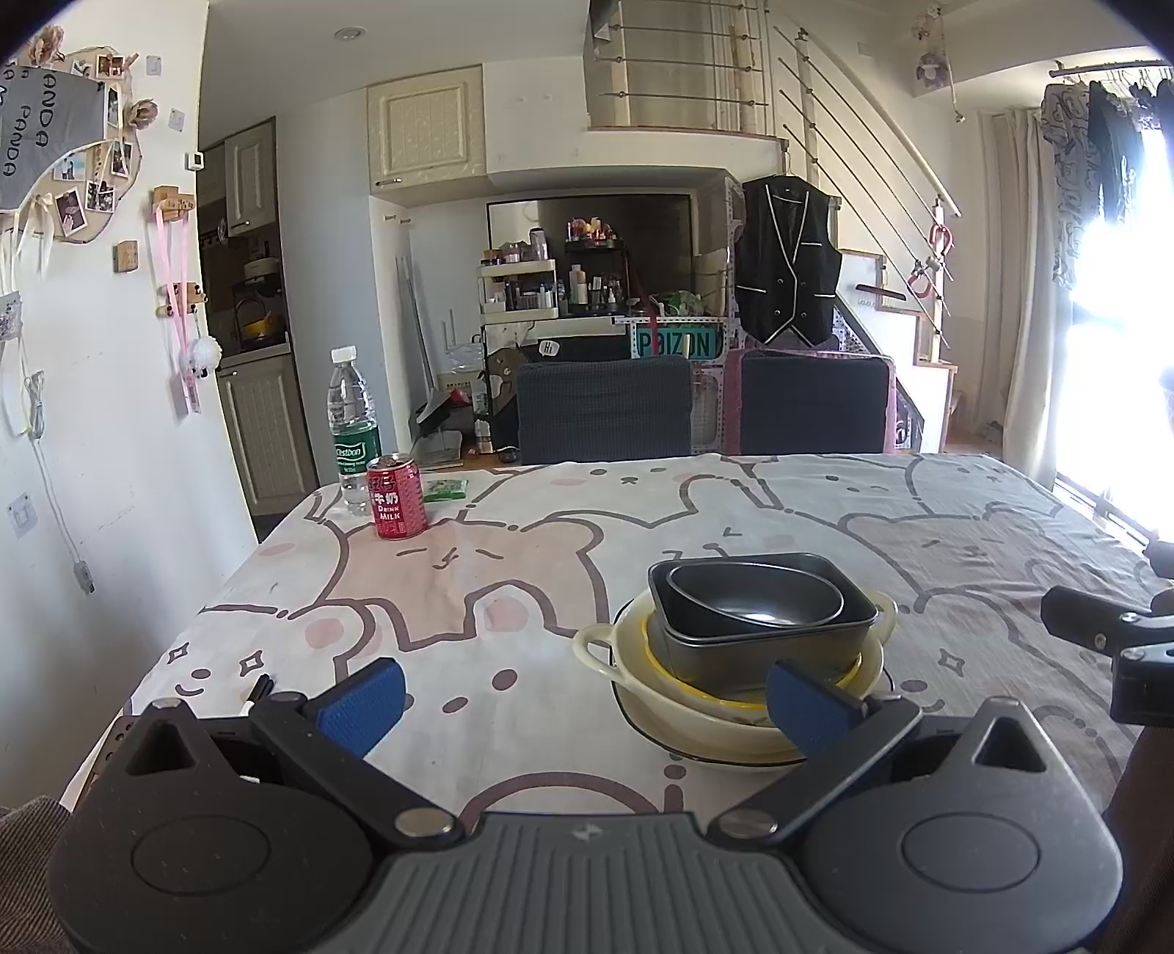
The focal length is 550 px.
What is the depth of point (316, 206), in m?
1.781
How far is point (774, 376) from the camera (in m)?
1.213
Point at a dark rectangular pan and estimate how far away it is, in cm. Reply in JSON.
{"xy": [764, 639], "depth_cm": 28.9}
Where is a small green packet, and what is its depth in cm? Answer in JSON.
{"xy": [446, 489], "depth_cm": 77.1}
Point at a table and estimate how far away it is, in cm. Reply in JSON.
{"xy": [991, 529], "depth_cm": 58.2}
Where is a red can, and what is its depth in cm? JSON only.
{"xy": [397, 507], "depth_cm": 62.6}
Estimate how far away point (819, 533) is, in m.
0.602
